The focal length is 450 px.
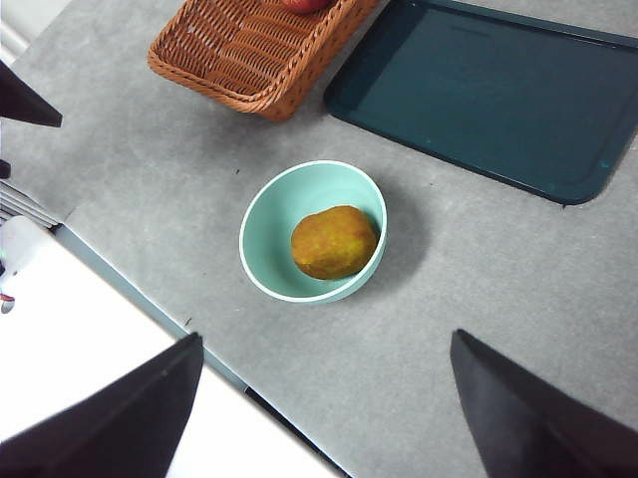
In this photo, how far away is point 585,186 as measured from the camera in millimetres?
341

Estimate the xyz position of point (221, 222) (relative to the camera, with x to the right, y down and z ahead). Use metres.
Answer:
(-0.104, -0.015, 0.443)

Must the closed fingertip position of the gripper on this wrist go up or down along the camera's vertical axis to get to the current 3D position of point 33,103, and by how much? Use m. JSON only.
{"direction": "up", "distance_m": 0.115}

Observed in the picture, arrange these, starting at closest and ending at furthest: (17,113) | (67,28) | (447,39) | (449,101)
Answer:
(17,113) < (449,101) < (447,39) < (67,28)

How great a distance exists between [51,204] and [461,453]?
50.5 cm

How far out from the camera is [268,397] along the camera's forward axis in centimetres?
35.7

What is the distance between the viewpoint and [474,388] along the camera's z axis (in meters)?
0.106

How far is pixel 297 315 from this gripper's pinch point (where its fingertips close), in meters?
0.260

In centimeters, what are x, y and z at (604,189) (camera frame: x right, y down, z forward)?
(21.0, -3.6, 34.1)

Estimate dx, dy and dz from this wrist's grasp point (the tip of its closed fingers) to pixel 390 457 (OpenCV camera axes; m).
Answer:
(0.043, 0.123, 0.190)

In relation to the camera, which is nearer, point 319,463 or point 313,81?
point 319,463

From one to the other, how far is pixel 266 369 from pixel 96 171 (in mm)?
330

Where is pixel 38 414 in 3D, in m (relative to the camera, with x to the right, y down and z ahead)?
(-0.268, 0.165, 0.417)

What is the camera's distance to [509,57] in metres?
0.411

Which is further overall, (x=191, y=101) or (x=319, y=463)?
(x=191, y=101)

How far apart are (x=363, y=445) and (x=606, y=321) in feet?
0.618

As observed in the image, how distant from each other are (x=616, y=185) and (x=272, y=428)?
1.050ft

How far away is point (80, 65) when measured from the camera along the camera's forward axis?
63.2 cm

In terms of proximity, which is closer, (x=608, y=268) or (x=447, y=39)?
(x=608, y=268)

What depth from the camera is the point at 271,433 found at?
0.346 meters

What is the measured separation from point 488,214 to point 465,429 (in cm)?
16.3

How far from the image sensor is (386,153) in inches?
16.40

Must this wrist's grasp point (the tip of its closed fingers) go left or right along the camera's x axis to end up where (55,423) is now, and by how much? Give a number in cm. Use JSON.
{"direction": "left", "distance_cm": 4.8}

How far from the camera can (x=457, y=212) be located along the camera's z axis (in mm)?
371

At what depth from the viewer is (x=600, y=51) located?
1.262 feet

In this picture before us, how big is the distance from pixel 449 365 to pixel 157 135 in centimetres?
40.5

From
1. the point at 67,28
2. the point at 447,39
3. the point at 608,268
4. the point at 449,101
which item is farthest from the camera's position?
the point at 67,28
